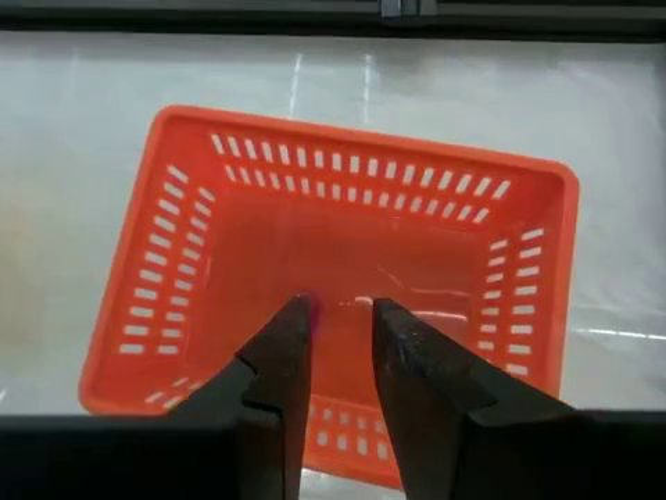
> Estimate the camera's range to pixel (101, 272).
21.3 cm
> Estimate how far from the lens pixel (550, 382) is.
14.6 cm
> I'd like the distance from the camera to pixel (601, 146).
22.0 cm
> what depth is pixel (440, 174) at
17.1 cm
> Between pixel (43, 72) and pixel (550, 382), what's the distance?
28.0 cm
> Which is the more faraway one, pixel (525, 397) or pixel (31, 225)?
pixel (31, 225)
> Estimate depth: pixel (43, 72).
23.5 cm
